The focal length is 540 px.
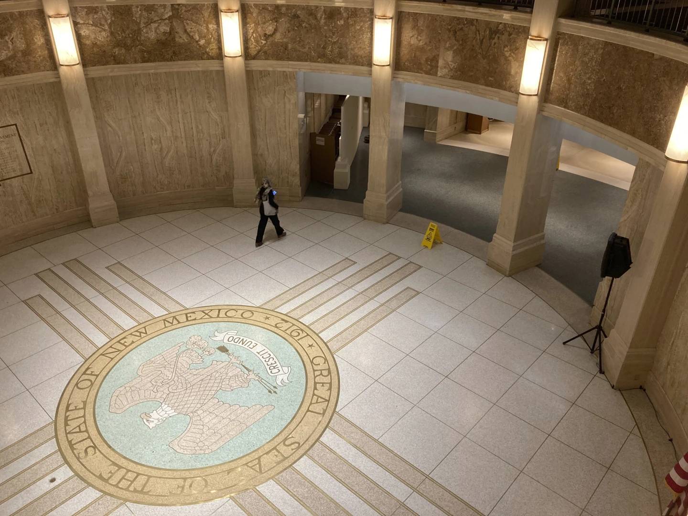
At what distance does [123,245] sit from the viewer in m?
9.73

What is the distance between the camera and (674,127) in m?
5.61

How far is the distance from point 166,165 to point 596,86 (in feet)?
25.5

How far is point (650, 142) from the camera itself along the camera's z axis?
625cm

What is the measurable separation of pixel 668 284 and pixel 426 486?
3609 millimetres

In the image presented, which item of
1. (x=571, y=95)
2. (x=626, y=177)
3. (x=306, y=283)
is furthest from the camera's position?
(x=626, y=177)

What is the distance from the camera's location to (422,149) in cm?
1486

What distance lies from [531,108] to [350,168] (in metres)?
6.09

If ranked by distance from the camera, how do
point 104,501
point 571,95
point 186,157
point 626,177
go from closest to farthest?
point 104,501, point 571,95, point 186,157, point 626,177

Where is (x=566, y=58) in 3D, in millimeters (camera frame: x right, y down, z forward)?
(3020, -2703, 7352)

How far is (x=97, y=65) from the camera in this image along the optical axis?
9.38m

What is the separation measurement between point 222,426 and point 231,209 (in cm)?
572

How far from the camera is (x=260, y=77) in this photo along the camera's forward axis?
33.6 ft

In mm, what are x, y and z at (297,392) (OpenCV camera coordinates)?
(-569, 1666, 6699)

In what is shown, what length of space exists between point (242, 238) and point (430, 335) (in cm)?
412

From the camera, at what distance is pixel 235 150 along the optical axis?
420 inches

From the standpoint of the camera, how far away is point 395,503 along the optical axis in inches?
213

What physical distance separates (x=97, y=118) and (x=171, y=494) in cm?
711

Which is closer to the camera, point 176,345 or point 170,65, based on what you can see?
point 176,345

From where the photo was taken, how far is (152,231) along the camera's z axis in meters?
10.2

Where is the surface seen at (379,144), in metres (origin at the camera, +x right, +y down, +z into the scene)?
(0.65, -2.12, 10.09)

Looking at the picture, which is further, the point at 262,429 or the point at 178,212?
the point at 178,212

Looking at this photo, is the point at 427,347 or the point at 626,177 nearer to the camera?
the point at 427,347
